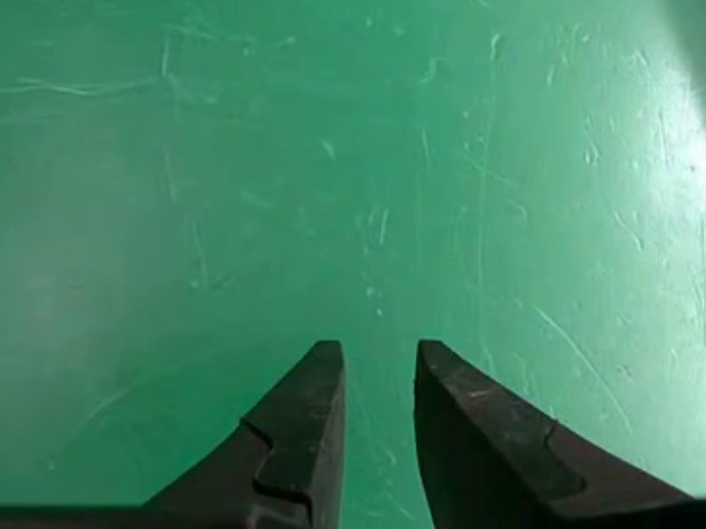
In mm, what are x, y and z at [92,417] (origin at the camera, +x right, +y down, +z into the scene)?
(-53, 31, 127)

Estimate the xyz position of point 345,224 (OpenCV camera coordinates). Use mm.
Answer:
(-2, -10, 154)

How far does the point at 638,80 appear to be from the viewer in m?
0.196

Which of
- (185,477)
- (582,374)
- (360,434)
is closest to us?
(185,477)

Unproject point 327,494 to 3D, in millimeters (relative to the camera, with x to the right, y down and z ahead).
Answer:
(-3, 27, 73)

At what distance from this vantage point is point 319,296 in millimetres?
148

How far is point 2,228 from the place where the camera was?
0.129 meters

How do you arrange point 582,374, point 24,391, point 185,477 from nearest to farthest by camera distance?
1. point 185,477
2. point 24,391
3. point 582,374

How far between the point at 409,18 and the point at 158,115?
0.242 feet

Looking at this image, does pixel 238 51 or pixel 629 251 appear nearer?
pixel 238 51

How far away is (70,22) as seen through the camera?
142 mm

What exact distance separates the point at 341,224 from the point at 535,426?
0.087m

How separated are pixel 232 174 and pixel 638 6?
143 millimetres

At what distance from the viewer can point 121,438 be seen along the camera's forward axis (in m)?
0.128

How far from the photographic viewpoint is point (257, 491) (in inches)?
2.35

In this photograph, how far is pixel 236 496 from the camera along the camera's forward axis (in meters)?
0.059

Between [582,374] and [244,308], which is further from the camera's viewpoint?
[582,374]

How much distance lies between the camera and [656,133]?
193mm

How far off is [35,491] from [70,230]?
0.053 m

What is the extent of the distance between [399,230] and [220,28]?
6.6 centimetres

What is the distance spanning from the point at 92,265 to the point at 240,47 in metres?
0.064

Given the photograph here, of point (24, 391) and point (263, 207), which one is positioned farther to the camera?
point (263, 207)

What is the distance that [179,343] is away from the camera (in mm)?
136
